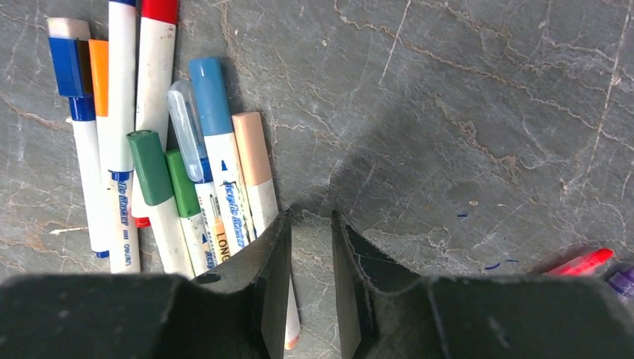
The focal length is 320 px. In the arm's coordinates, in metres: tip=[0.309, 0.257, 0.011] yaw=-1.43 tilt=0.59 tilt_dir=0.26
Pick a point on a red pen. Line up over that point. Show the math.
Red pen: pixel (584, 265)
Spot straight below the gripper: (312, 213)
Error right in the picture ≈ 0.121 m
Error up in the picture ≈ -0.017 m
Picture right, in the arm's axes = (cos(yaw), sin(yaw)) = (cos(-1.43), sin(-1.43)) = (0.140, -0.990)
Picture up, in the arm's axes = (-sin(yaw), cos(yaw)) = (0.990, 0.140)
Move = error right × picture right + error up × picture up = 0.121 × (0.140, -0.990) + (-0.017) × (0.990, 0.140) = (0.000, -0.122) m
Goal = tip + move = (0.309, 0.257) + (0.000, -0.122) = (0.309, 0.135) m
Length of the move = √(0.000² + (-0.122)²) = 0.122 m
Lined up already (within 0.02 m)? 0.122 ≥ 0.02, so no
